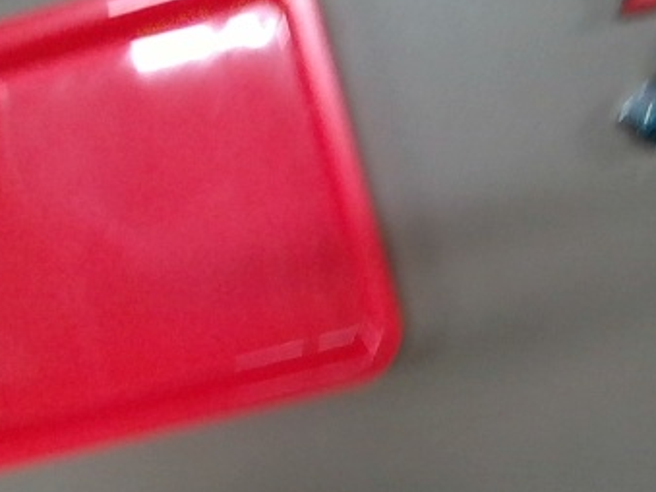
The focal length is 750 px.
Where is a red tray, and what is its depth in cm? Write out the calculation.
Pixel: (88, 212)
Opposite edges: (28, 15), (141, 430)
Span in pixels = √((141 − 28)² + (430 − 15)²) = 430 px
Actual span ≈ 27.1 cm
Distance = focal length × actual span / span in pixels = 750 × 27.1 / 430 = 47.3 cm
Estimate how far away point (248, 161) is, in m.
0.48
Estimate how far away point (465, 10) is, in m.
0.45
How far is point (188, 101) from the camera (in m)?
0.47
